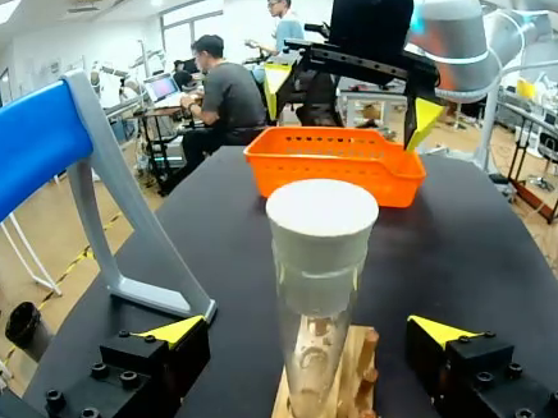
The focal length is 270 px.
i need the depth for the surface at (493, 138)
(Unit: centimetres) 301
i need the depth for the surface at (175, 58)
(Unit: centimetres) 530
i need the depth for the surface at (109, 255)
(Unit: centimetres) 29
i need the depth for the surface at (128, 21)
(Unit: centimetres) 404
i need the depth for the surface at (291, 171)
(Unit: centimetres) 43
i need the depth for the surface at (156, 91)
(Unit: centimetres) 179
